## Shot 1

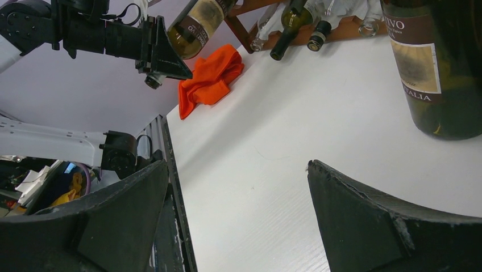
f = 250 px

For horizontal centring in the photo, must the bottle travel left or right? Left.
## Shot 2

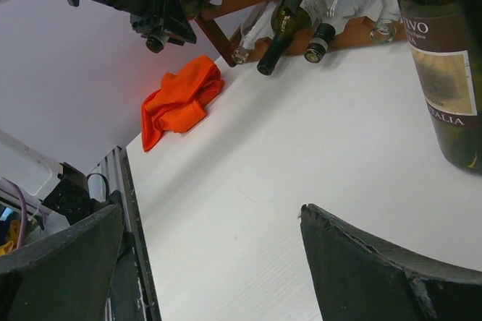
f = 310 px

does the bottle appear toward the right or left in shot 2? Right.
